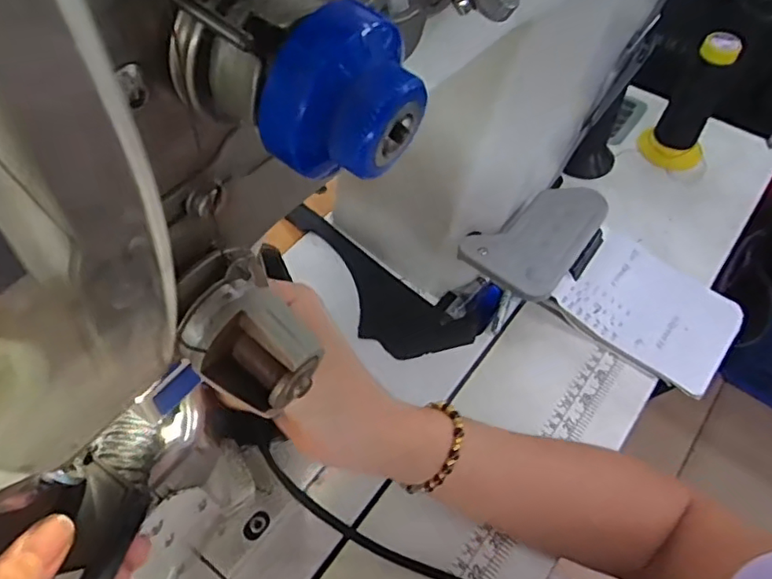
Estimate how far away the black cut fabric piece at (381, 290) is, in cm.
48.5
